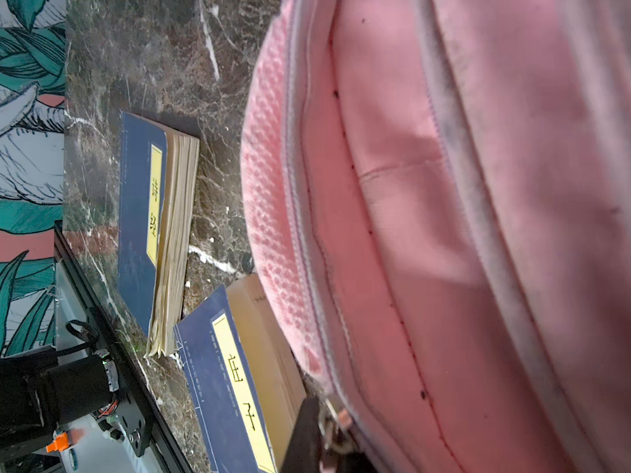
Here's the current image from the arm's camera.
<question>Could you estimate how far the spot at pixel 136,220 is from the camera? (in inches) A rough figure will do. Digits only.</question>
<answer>12</answer>
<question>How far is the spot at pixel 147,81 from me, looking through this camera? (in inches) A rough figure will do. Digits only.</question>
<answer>11</answer>
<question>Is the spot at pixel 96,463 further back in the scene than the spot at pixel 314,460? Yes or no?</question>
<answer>yes</answer>
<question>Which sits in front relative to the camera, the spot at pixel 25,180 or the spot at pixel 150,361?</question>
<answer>spot at pixel 150,361</answer>
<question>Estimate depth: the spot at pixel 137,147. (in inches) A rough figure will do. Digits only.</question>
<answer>11</answer>
